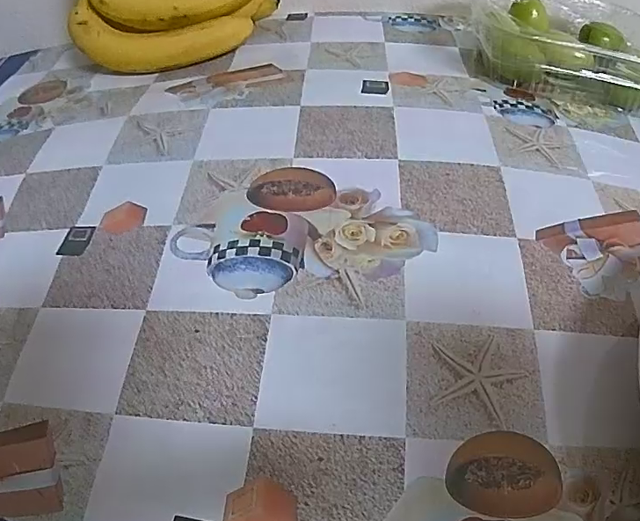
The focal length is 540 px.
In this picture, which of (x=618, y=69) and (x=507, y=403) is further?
(x=618, y=69)

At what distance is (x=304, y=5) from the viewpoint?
0.52m

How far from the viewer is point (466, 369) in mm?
243

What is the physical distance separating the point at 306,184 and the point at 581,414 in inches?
8.01

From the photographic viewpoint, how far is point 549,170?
1.106 feet

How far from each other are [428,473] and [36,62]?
56.0 cm

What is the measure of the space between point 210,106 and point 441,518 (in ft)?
1.07

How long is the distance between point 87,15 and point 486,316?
42.8cm

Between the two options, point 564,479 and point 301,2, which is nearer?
point 564,479

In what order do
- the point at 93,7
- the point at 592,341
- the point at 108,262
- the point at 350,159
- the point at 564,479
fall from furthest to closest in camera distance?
the point at 93,7 → the point at 350,159 → the point at 108,262 → the point at 592,341 → the point at 564,479

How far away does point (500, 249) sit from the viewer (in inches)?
11.52

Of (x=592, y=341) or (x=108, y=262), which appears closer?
(x=592, y=341)

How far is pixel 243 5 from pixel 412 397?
0.39m

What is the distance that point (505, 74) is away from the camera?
1.342 feet

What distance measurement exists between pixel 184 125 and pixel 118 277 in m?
0.14

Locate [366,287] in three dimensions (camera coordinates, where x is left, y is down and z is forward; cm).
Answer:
(-2.4, 1.3, 27.8)

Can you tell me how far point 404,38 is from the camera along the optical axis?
1.555 ft

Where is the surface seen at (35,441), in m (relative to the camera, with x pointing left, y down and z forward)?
(0.135, 0.083, 0.221)

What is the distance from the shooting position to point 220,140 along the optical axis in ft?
1.20

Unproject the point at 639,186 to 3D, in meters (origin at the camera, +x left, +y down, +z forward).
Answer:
(-0.225, -0.062, 0.333)

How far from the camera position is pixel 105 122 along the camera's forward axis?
0.40m

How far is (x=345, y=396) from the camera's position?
23.6cm

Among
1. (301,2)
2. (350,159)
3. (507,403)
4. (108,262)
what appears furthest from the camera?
(301,2)
